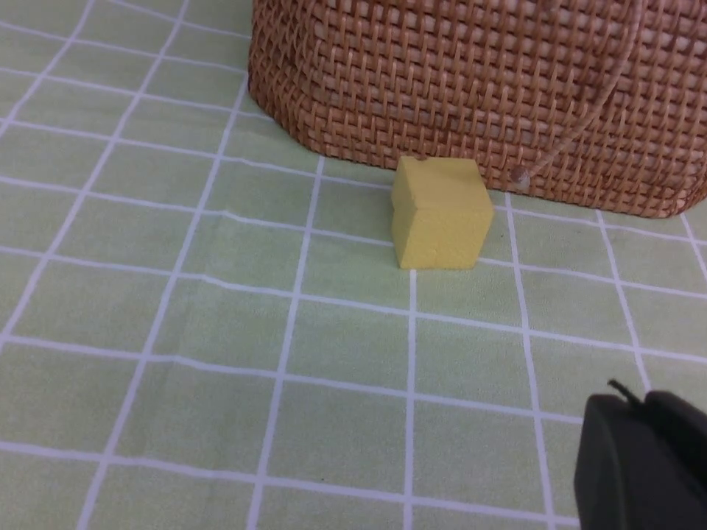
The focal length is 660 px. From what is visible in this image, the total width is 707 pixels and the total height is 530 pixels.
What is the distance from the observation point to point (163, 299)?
25.9 centimetres

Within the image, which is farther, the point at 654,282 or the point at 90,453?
the point at 654,282

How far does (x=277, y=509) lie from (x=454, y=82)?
206 millimetres

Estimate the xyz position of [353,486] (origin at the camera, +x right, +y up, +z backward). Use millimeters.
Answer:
(0, -72, -217)

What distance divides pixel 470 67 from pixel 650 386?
162mm

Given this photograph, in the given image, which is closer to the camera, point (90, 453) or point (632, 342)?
point (90, 453)

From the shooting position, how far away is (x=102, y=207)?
29.0cm

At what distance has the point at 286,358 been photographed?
0.249 metres

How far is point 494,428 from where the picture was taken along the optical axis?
0.245 metres

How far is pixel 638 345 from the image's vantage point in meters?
0.292

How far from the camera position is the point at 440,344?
26.9 centimetres

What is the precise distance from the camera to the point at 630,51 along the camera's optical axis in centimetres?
29.5

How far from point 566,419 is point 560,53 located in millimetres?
160

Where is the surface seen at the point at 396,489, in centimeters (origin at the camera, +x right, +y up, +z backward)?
(1.4, -7.4, -21.9)

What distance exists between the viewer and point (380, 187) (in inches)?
13.39

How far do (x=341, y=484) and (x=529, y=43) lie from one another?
20.5 centimetres

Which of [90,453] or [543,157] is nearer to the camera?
[90,453]

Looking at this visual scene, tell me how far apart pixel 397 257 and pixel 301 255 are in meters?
0.044

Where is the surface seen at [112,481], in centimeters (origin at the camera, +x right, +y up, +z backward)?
(-7.3, -6.5, -20.3)

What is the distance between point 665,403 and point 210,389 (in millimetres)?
162

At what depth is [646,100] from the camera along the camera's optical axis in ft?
1.012
